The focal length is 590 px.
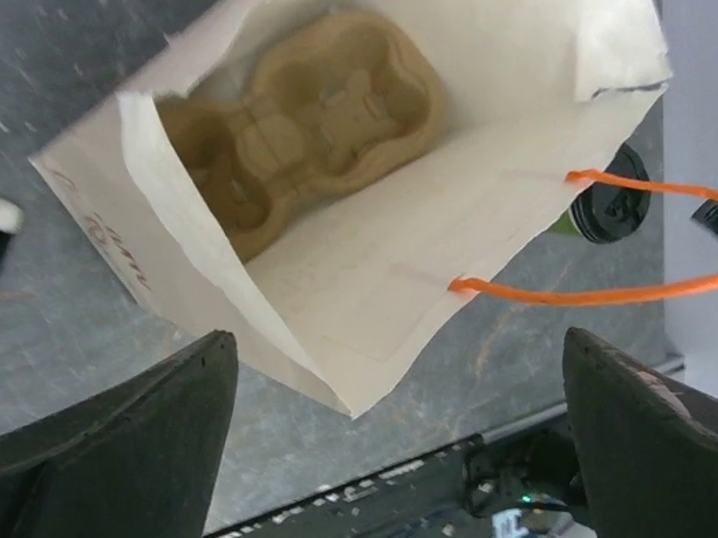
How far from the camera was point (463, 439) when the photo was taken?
573 mm

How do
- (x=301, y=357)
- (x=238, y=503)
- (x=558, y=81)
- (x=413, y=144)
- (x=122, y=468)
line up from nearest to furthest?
(x=122, y=468)
(x=301, y=357)
(x=558, y=81)
(x=413, y=144)
(x=238, y=503)

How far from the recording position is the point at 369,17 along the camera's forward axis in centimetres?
37.0

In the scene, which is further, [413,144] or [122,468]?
[413,144]

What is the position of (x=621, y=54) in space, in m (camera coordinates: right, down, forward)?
(0.122, -0.100, 0.267)

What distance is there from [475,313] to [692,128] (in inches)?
16.30

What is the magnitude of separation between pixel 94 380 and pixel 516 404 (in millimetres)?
404

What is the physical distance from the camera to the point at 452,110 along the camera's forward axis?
373 millimetres

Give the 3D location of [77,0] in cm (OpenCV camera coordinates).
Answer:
(-17.1, -16.4, 37.5)

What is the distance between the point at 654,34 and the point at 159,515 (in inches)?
10.62

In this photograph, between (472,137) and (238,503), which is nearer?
(472,137)

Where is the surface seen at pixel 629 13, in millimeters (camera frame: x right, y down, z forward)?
(121, -114, 255)

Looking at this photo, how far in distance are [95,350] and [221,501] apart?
0.147 metres

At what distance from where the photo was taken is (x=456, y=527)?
56.9 cm

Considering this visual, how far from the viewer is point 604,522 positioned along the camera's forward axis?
0.114 meters

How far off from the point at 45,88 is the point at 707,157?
71.6 cm

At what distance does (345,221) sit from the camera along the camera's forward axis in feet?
1.025

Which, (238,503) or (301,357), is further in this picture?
(238,503)

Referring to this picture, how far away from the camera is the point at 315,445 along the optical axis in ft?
1.588

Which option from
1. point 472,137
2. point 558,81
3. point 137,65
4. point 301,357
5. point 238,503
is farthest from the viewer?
point 238,503

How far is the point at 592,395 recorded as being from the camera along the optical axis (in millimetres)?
121

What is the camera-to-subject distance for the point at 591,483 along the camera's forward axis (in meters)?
0.123

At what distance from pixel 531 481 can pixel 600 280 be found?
242 mm
